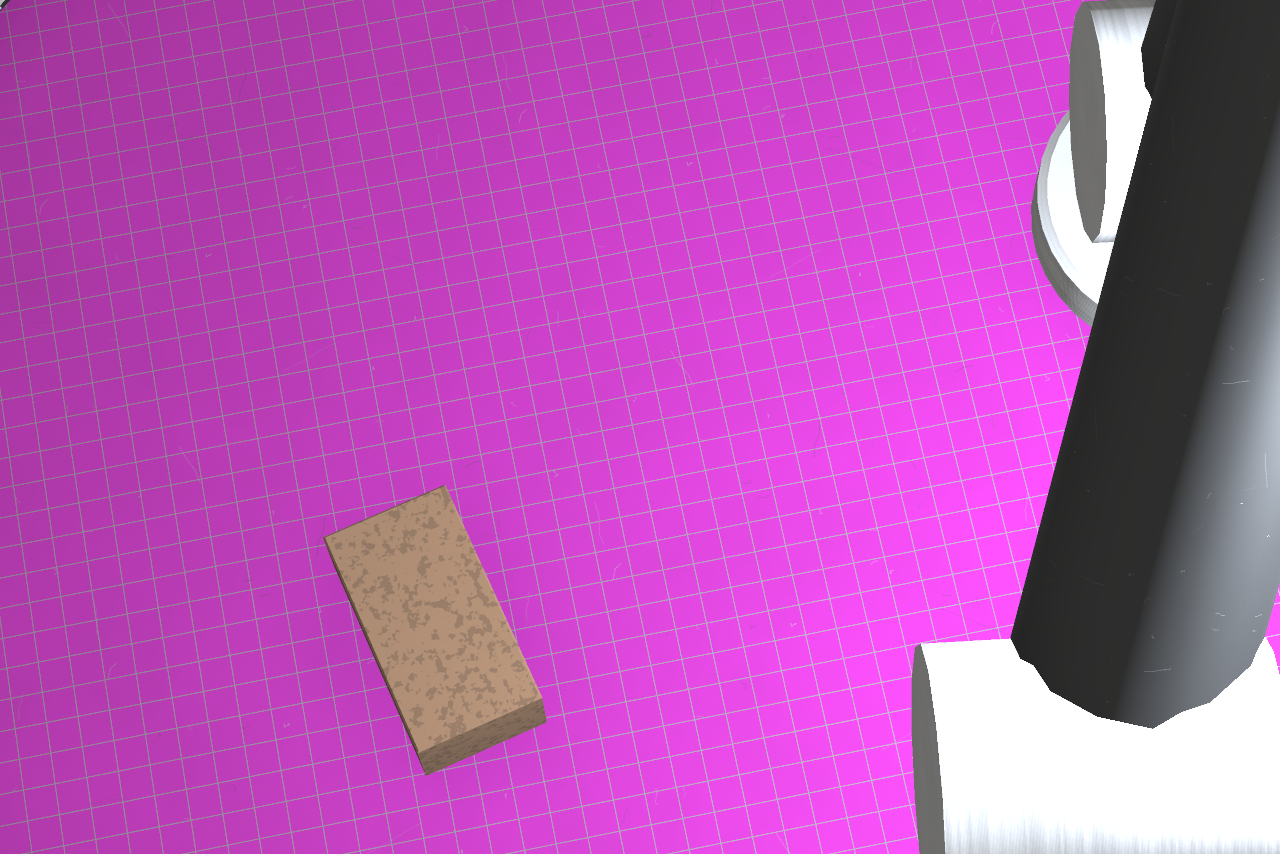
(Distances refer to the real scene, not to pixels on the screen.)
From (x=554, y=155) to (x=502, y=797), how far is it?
30.0 centimetres

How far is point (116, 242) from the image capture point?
1396mm

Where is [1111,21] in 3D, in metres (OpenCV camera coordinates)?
(0.192, -0.165, 1.249)

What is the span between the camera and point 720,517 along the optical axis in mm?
1348

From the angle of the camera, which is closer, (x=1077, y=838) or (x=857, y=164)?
(x=1077, y=838)

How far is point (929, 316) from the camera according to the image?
4.519 ft

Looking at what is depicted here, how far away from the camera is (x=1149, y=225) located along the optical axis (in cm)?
93.3

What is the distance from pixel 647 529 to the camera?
1.35m

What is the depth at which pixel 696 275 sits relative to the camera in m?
1.39

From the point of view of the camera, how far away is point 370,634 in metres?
1.29

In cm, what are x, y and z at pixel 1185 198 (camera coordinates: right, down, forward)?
(16.4, -6.9, 92.2)

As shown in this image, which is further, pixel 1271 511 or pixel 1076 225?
pixel 1076 225

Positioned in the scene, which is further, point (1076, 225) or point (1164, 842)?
point (1076, 225)

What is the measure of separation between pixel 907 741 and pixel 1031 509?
11.9cm

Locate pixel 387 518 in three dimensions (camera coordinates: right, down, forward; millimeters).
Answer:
(-107, 39, 1304)

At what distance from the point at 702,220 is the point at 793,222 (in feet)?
0.14

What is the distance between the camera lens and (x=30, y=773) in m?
1.31

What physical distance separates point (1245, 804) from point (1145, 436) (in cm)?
11.7

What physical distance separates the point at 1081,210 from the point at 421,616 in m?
0.33

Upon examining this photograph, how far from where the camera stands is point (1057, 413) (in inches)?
53.60

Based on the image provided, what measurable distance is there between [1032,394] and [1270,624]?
14.5 cm
